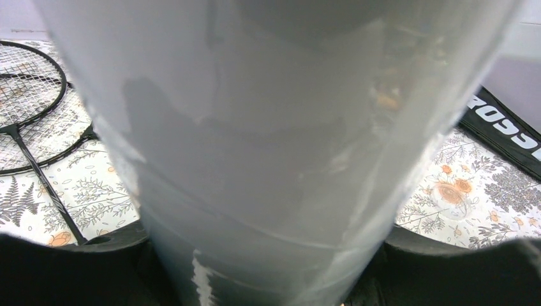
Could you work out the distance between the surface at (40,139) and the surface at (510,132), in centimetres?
roughly 86.9 cm
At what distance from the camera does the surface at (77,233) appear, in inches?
roughly 12.6 in
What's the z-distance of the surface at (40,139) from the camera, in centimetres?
roughly 39.3 cm
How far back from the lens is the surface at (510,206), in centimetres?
roughly 48.3 cm
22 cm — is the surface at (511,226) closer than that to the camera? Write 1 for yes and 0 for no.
0
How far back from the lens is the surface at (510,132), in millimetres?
roughly 583 mm
